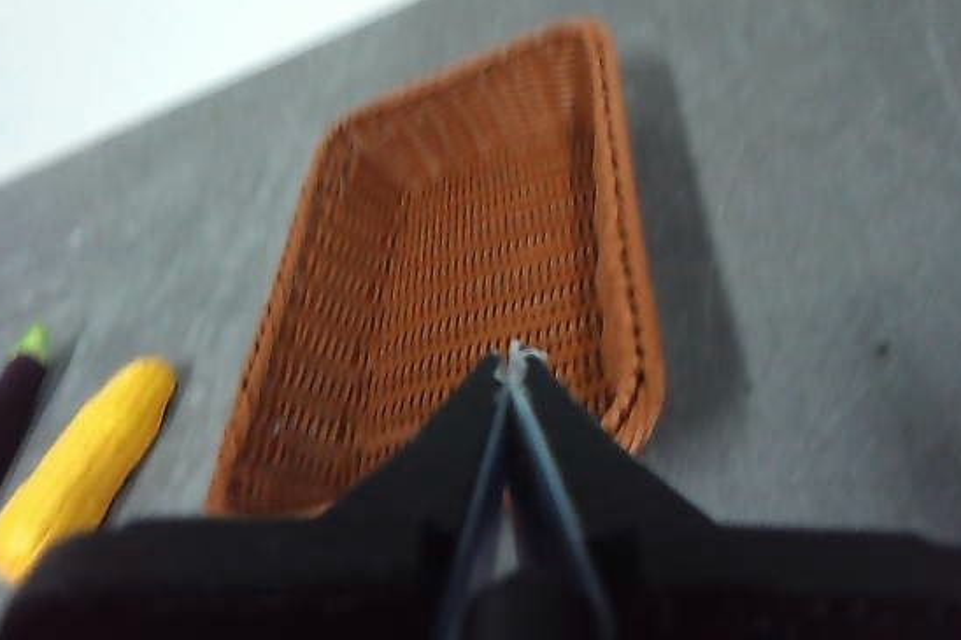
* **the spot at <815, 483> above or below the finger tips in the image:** below
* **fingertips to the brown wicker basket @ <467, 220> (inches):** 12.7
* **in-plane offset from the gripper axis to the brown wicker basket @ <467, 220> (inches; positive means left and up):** +1.1, -3.7
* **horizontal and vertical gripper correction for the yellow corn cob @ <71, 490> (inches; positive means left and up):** +9.3, -8.4
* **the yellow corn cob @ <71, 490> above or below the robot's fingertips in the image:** below
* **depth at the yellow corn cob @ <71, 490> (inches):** 16.5
